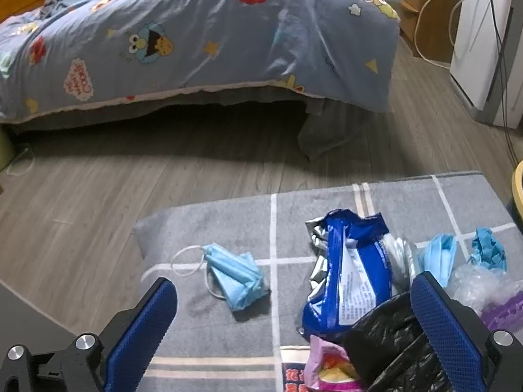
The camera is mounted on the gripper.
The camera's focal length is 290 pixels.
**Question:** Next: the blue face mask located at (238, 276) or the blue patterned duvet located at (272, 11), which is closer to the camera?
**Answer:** The blue face mask.

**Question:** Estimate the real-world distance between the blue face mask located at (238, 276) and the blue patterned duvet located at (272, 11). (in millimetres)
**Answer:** 588 mm.

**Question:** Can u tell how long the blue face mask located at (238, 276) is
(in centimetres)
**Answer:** 6.7 cm.

